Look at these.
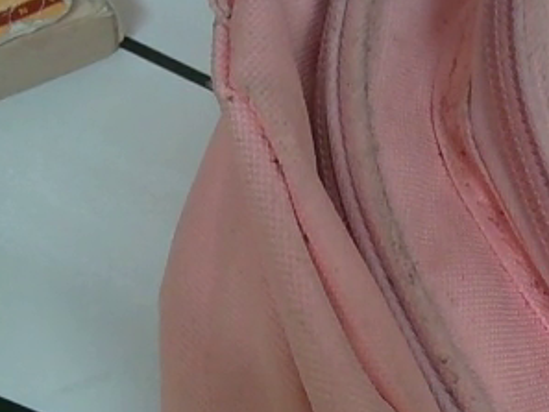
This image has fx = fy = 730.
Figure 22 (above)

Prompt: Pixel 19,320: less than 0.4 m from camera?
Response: Yes

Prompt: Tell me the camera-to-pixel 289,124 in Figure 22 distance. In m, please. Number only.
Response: 0.105

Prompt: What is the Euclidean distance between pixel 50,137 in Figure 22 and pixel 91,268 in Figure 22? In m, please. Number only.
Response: 0.037

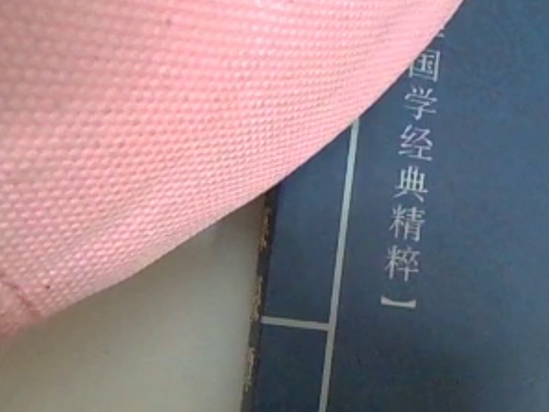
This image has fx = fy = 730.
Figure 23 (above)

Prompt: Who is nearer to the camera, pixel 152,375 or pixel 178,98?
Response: pixel 178,98

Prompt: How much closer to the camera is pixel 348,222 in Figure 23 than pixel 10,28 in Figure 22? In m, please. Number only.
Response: 0.095

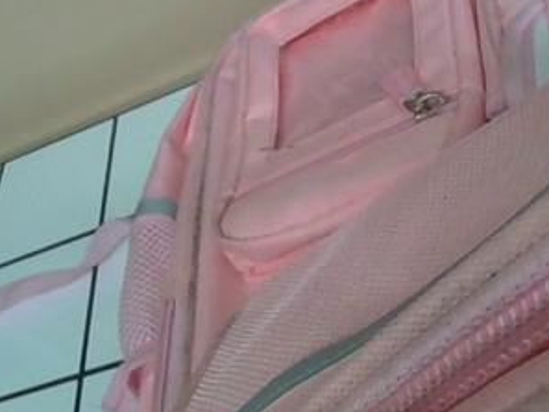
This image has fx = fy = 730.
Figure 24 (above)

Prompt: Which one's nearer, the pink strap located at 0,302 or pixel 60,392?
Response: pixel 60,392

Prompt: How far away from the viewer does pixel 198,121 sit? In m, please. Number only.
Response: 0.377

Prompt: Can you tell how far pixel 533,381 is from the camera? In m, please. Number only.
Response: 0.073

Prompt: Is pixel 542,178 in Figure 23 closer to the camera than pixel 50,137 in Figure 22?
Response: Yes

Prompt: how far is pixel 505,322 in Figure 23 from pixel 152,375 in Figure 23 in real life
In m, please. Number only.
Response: 0.046

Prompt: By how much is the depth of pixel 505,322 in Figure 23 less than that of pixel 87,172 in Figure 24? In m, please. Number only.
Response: 0.412

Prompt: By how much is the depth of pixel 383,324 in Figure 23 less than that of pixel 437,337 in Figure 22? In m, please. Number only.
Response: 0.026

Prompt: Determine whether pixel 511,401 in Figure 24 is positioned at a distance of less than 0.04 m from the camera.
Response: No

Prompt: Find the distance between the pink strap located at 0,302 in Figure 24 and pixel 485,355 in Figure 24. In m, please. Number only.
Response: 0.435

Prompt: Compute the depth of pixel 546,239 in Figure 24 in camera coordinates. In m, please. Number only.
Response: 0.079

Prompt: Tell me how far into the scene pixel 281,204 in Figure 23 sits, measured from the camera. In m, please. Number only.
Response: 0.091

